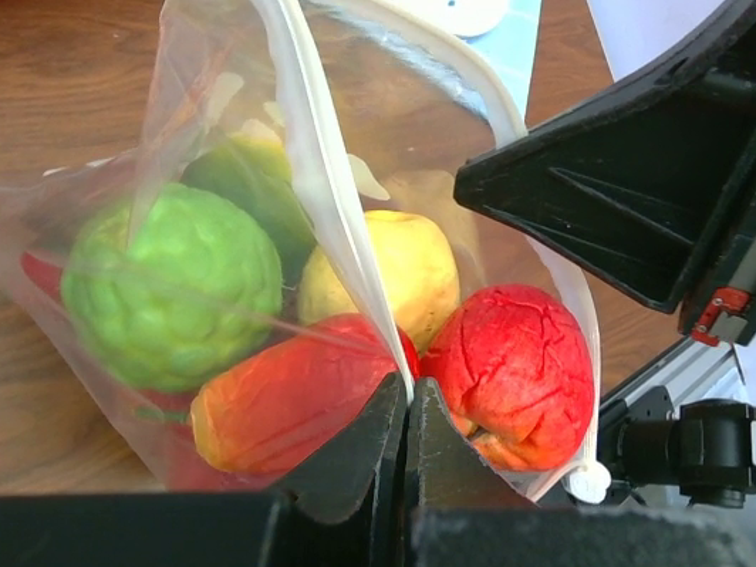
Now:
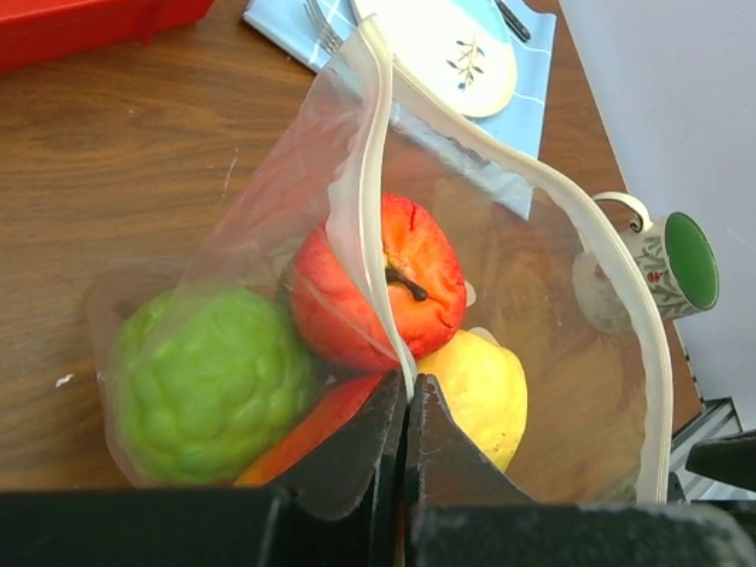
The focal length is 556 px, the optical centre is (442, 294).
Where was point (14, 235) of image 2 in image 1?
[14, 161]
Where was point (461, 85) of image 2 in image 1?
[451, 3]
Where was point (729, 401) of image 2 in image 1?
hidden
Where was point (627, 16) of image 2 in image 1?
out of view
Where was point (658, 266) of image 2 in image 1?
hidden
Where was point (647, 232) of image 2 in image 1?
hidden
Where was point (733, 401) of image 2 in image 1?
hidden
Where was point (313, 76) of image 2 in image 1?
out of view
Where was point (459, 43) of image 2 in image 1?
out of view
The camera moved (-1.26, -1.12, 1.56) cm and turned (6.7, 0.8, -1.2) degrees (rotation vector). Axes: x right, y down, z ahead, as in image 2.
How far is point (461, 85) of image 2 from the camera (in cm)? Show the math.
Same point in image 1: (451, 3)
Lens distortion: small
Corrected for the turn = (451, 3) rotated by (-6.7, -0.8, 1.2) degrees = (448, 82)
Disparity in x = 448 − 461 = -13 px
Pixels from centre = 448 − 442 = 6 px
Depth = (focal length × move right − pixels from centre × move ahead) / disparity = (556 × (-1.26) − 6 × 1.56) / (-13) = (-700.56 − 9.36) / (-13) = -709.92 / (-13) = 54.6 cm
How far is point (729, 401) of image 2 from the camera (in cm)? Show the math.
Same point in image 1: hidden, so can't triangulate
Depth ≈ 74.1 cm
